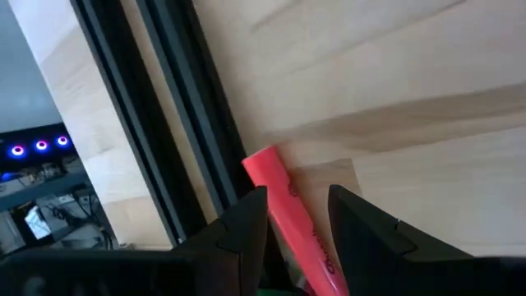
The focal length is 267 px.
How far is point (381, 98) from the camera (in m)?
0.113
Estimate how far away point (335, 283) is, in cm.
13.9
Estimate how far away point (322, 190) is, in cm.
14.0
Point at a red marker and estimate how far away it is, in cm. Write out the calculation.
Location: (287, 215)
Edge pixels: (282, 234), (311, 219)
Apparent size = sqrt((311 - 282)^2 + (234 - 219)^2) = 33 px
Real size ≈ 1.8 cm
Depth = focal length * real size / apparent size = 267 * 1.8 / 33 = 14.6 cm
